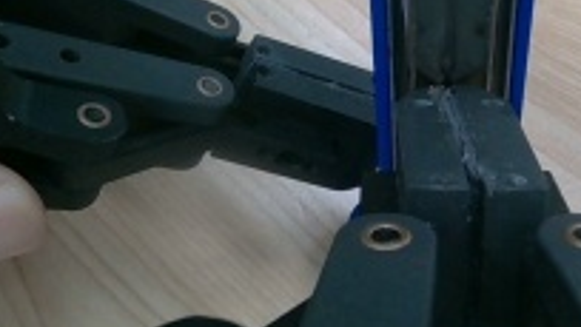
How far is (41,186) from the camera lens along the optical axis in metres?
0.107

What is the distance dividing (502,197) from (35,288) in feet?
0.473

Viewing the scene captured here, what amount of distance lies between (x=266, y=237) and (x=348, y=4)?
8.4 centimetres

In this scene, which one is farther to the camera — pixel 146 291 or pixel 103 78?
pixel 146 291

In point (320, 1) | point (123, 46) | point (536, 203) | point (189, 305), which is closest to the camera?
point (536, 203)

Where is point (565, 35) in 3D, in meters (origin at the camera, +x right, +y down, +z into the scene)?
(0.088, -0.041, 0.184)

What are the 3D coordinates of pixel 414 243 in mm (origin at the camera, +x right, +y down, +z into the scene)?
(14, 9, 68)

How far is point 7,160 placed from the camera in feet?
0.343

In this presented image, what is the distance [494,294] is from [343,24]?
140 millimetres

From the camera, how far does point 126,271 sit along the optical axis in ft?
0.579

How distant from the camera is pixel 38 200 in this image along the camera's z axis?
0.347 feet

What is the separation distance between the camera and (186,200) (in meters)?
0.182

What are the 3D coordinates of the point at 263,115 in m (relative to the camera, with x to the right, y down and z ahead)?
(-0.005, -0.010, 0.125)

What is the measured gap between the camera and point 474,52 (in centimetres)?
9.3

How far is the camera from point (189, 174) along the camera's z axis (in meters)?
0.186

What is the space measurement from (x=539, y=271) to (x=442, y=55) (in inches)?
1.60

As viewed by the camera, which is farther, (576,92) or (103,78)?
(576,92)

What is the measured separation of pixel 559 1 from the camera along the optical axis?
19.1 cm

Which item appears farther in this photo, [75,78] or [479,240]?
[75,78]

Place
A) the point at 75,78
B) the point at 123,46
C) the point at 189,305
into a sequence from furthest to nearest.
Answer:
the point at 189,305, the point at 123,46, the point at 75,78

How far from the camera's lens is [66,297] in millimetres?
176

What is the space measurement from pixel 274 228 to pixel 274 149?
50 mm
